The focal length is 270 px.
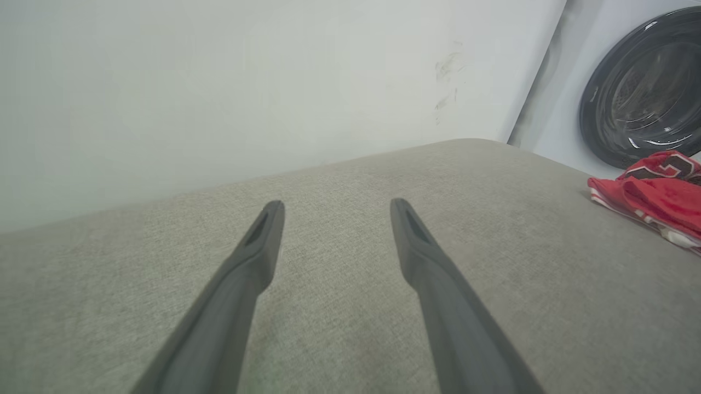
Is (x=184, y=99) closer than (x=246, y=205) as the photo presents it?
No

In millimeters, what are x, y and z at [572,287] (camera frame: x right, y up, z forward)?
(165, -76, 193)

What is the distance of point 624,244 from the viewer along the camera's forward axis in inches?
10.01

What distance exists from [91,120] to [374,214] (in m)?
0.38

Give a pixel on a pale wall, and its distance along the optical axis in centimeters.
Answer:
[219, 82], 39.7 centimeters

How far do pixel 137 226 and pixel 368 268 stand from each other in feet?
0.60

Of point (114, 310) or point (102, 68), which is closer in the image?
point (114, 310)

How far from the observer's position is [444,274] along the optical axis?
0.07 metres

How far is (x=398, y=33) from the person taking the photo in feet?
1.72

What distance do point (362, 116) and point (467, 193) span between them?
0.34 meters

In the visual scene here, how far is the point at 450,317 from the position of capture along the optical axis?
0.197 feet

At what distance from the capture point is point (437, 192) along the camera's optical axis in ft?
0.97

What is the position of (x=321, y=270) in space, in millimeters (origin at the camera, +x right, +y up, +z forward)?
(-19, -58, 183)

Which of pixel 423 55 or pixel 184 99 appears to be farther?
pixel 423 55

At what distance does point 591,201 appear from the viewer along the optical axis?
12.97 inches

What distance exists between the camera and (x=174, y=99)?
0.37m

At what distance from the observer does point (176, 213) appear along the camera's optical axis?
0.23 m

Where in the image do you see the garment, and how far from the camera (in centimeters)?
[651, 197], 28.7 centimeters

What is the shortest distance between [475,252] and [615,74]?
85.7 cm
